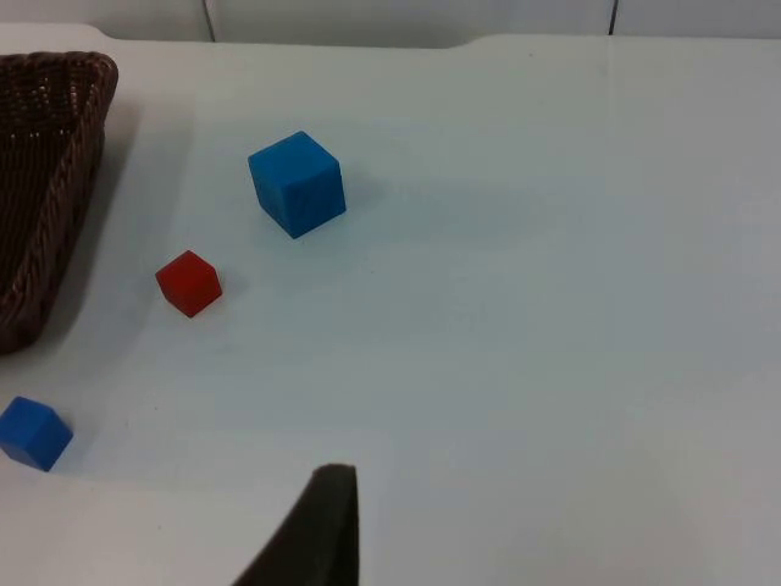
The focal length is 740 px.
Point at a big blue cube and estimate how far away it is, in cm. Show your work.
Pixel: (298, 182)
Edges: (278, 142), (320, 225)
Span in pixels = √((320 − 278)² + (225 − 142)²) = 93 px
Actual span ≈ 6.7 cm
Depth = focal length × actual span / span in pixels = 740 × 6.7 / 93 = 53.3 cm
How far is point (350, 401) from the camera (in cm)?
46.1
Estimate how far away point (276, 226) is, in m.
0.567
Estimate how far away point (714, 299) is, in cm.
49.7
